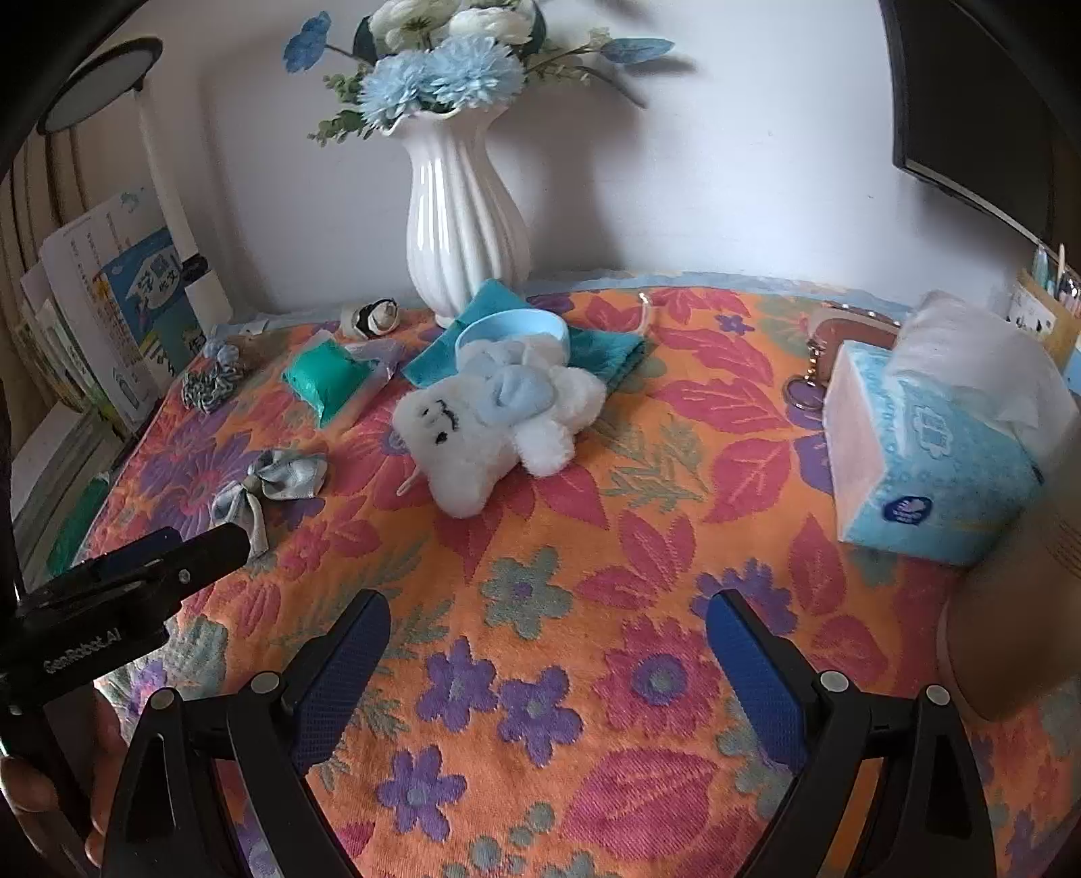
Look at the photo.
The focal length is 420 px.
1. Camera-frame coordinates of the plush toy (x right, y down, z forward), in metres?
[-0.014, -0.030, 0.168]
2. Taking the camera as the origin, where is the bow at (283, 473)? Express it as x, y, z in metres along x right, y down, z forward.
[-0.142, -0.003, 0.193]
